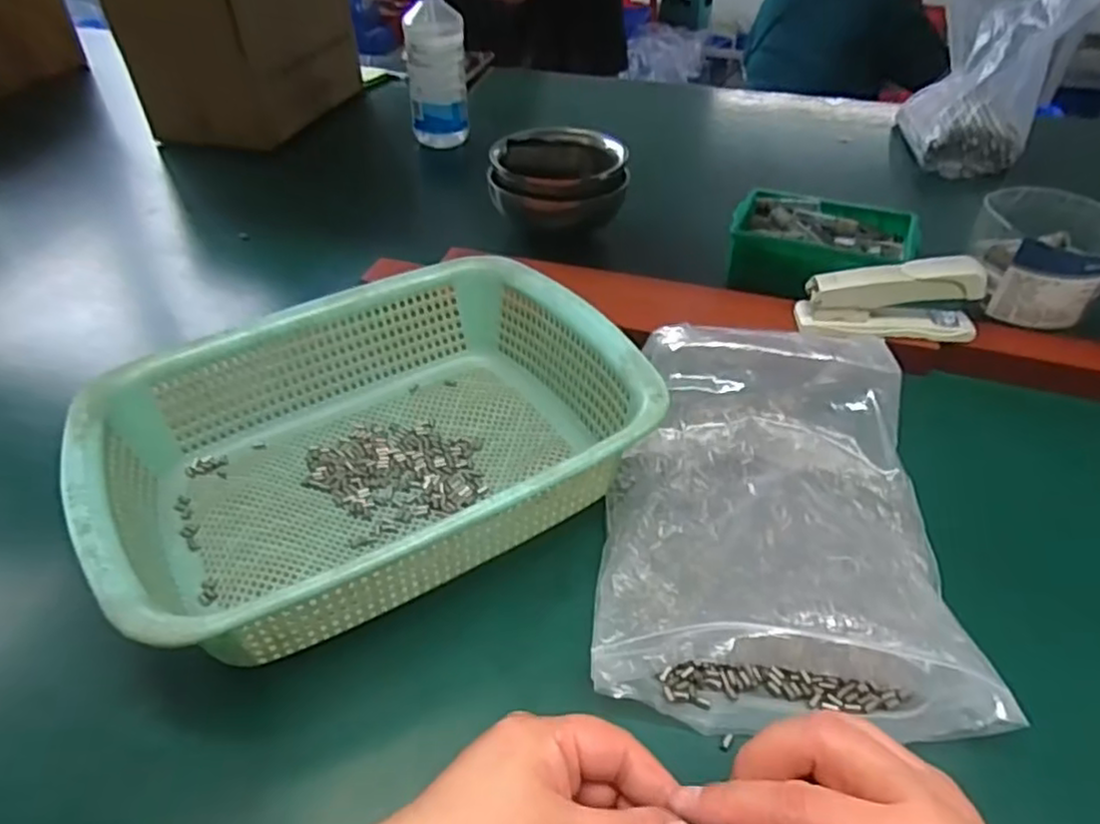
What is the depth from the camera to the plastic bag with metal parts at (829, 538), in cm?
38.9
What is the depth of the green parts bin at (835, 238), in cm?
61.4
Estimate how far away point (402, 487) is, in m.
0.37
